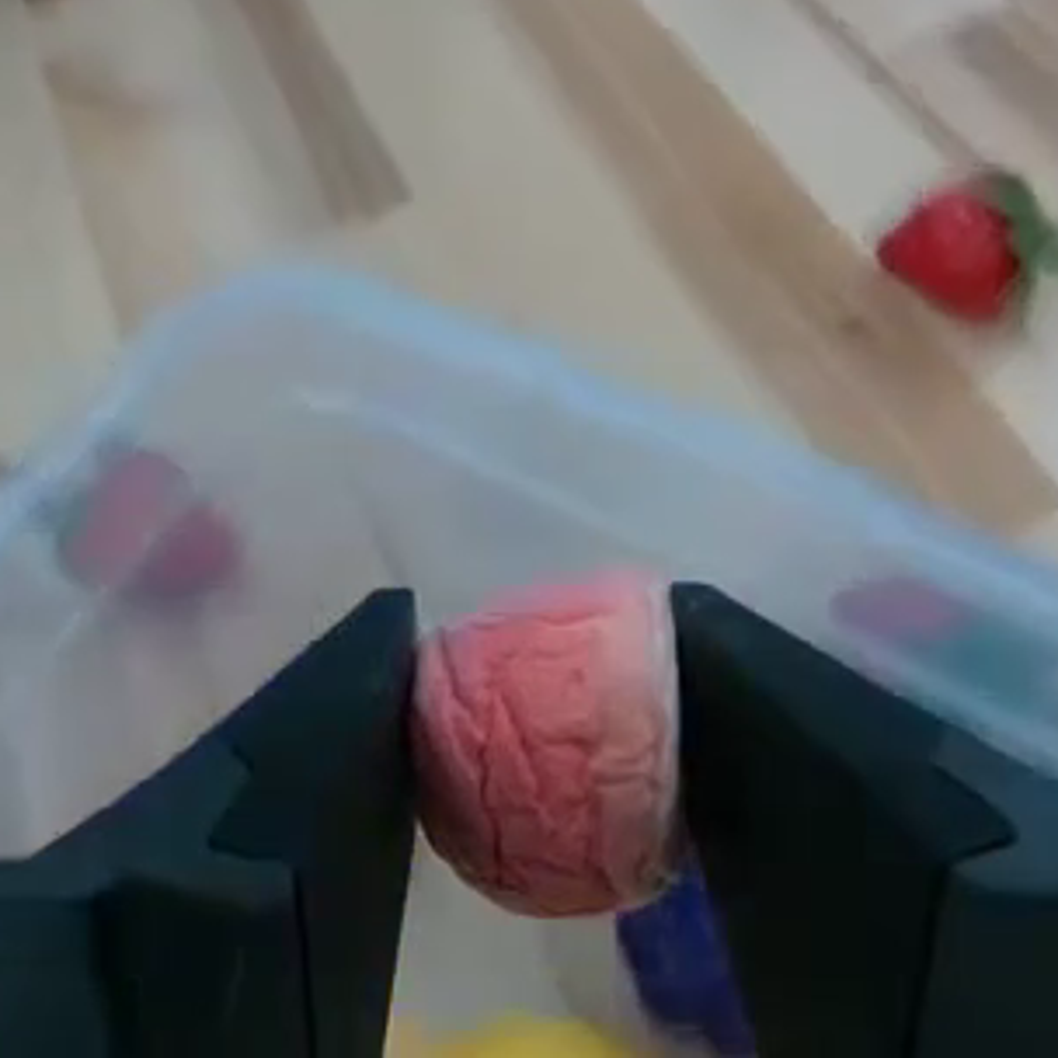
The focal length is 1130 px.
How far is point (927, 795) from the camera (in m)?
0.07
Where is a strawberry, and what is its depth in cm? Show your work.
Pixel: (972, 241)
Edges: (968, 181), (1030, 298)
Size in the image = √((1030 - 968)² + (298 - 181)²) = 132 px
Physical size ≈ 3.0 cm
Depth = focal length · physical size / size in the image = 1130 · 3.0 / 132 = 25.7 cm
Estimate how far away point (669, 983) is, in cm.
15.9
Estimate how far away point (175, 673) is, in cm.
24.0
